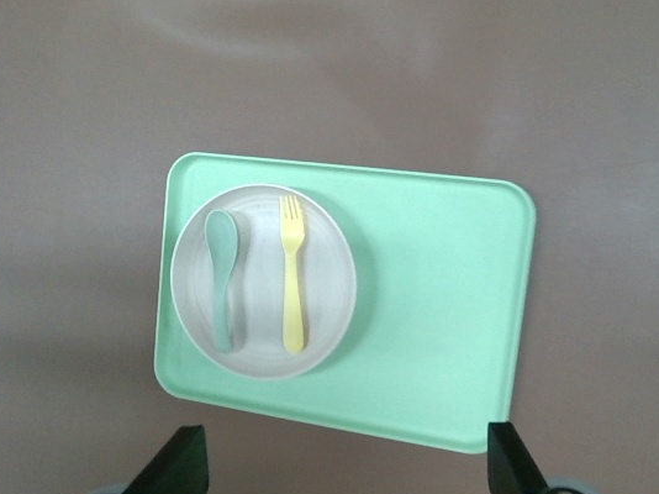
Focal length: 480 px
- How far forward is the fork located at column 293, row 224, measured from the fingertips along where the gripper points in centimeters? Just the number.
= 32.9
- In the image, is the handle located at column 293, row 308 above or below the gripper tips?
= above
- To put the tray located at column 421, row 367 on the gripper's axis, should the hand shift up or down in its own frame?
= down
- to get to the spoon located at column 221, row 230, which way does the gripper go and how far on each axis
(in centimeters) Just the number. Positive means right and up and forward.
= -14.8, 5.0, 33.4
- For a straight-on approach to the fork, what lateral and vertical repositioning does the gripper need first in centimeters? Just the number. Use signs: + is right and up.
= -7.3, 5.6
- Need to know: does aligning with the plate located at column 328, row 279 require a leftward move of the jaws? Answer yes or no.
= yes
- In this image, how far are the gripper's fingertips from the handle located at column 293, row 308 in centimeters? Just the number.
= 33.6
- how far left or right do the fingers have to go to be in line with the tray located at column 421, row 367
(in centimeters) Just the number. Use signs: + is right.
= 5.5
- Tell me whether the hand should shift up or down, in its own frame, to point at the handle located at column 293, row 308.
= down
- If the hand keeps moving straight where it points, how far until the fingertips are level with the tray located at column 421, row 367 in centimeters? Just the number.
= 30.4
